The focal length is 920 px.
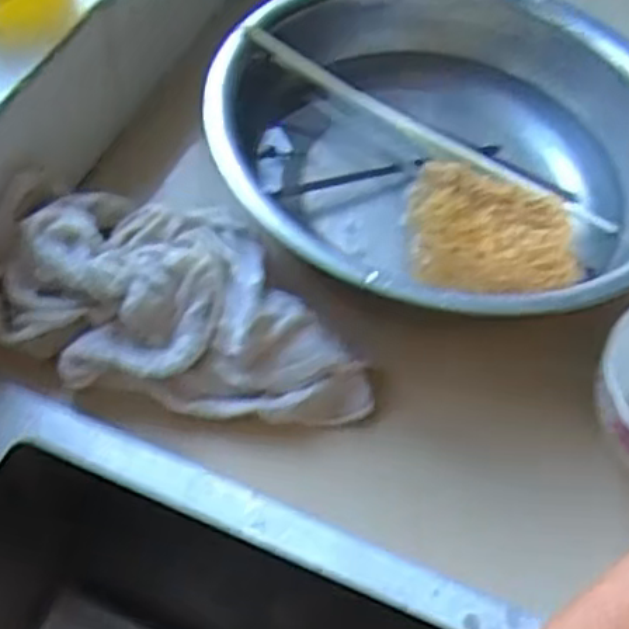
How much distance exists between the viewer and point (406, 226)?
550 millimetres

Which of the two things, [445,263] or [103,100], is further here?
[103,100]

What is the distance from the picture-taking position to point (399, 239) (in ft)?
1.80

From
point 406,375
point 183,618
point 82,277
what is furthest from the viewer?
point 183,618

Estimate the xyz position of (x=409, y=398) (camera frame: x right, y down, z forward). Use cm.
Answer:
(5.3, 4.7, 53.0)

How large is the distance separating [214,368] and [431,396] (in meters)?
0.13

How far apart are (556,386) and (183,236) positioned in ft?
0.74

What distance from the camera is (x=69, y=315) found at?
479mm

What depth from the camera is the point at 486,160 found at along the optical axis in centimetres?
58.5

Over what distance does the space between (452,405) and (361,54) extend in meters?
0.26

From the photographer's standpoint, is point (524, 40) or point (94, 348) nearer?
point (94, 348)

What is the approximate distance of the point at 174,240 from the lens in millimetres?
497

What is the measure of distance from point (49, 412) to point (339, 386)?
0.16 meters

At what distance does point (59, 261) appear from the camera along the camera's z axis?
47.6 cm

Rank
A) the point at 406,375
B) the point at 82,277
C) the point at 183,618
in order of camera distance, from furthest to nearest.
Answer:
the point at 183,618 → the point at 406,375 → the point at 82,277

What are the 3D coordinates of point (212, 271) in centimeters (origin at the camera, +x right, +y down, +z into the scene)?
(-5.5, -2.3, 49.0)

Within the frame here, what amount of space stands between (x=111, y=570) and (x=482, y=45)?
431 millimetres

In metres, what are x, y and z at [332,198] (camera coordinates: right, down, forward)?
(0.011, -0.073, 0.575)

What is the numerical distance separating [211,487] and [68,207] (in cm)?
17.0

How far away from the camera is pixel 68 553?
0.58 metres

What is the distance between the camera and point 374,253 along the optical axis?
0.55 metres

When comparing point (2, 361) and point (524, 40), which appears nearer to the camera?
point (2, 361)

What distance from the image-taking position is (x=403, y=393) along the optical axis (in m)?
0.53
